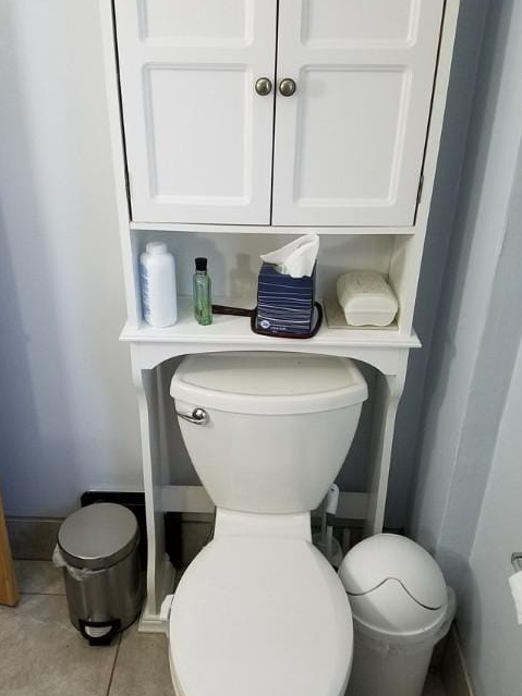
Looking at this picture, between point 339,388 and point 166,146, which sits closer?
point 166,146

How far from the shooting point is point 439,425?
55.4 inches

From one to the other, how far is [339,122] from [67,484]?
130cm

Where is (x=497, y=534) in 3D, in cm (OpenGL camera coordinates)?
(50, -39, -123)

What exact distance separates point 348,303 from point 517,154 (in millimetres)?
439

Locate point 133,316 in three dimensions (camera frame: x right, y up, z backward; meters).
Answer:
(-0.28, 0.07, -1.25)

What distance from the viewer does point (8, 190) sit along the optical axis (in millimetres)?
1356

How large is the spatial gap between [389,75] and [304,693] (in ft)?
3.64

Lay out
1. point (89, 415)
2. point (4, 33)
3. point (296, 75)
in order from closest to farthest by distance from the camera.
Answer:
point (296, 75)
point (4, 33)
point (89, 415)

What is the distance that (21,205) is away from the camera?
1.37 metres

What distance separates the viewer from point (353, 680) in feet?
4.59

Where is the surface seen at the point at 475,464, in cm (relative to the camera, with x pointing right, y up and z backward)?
(47, -26, -128)

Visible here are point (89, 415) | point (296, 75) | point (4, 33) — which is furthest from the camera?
point (89, 415)

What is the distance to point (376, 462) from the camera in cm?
151

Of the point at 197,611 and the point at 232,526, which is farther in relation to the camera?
the point at 232,526

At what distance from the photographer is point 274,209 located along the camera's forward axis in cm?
112

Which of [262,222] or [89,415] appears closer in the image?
[262,222]

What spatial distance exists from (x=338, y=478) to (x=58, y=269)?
0.97 metres

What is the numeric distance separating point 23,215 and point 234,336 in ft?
2.02

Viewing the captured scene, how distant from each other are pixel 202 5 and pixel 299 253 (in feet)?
1.54

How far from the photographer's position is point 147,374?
136cm

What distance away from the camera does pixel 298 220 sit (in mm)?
1125

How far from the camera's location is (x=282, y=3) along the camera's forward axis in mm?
956
